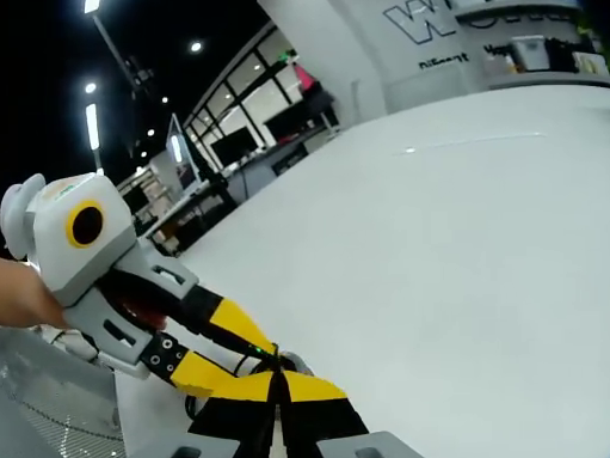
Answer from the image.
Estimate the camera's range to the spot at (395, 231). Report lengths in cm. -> 23.8 cm
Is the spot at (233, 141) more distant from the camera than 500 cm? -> no
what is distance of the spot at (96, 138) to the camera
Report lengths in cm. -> 223.7 cm
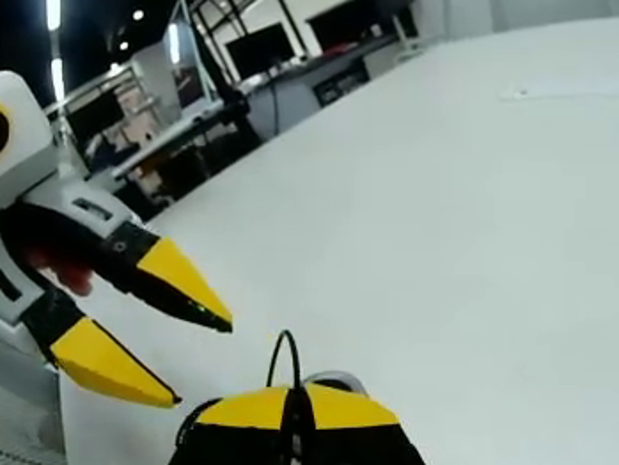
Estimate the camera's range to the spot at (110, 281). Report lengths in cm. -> 16.0 cm
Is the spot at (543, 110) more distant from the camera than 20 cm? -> yes
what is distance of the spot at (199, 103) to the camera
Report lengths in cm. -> 74.4 cm
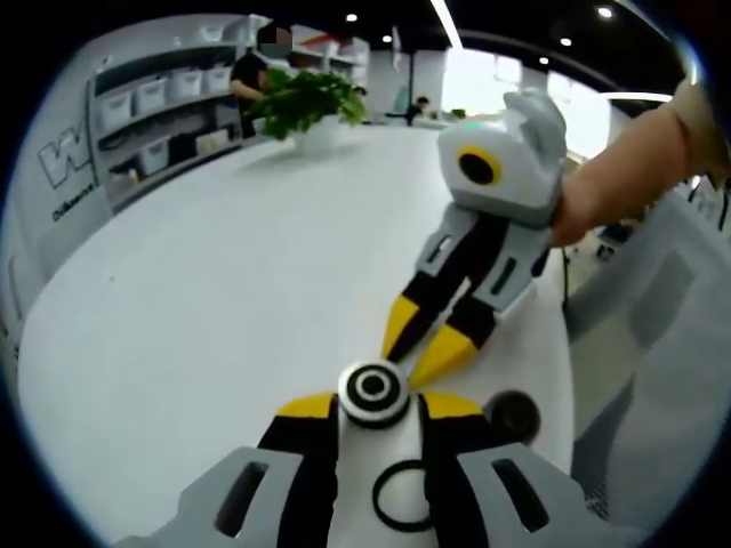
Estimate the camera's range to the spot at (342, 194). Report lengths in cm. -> 39.4 cm
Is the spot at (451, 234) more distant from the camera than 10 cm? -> yes
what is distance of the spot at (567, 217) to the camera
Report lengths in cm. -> 13.7 cm
